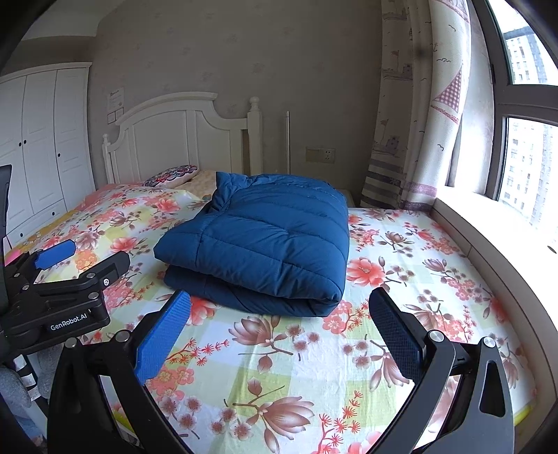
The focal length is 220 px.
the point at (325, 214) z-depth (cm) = 27
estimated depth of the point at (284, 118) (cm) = 111
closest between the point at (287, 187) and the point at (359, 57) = point at (287, 187)
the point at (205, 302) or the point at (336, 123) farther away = point at (336, 123)
